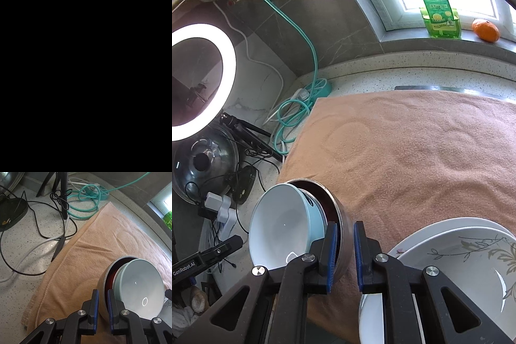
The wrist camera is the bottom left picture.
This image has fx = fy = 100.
shallower of the tripod near x=64, y=186 and the pale blue bowl near x=140, y=286 ... The pale blue bowl.
measured depth of the spot at pixel x=150, y=184 ... 327 millimeters.
the orange towel near x=88, y=247 → the spot at pixel x=170, y=318 length ... 355 millimeters.
distance between the pale blue bowl near x=140, y=286 and the tripod near x=64, y=186 ... 290 millimeters.
the spot at pixel x=112, y=190 vs the orange towel near x=88, y=247 farther ... The spot at pixel x=112, y=190.
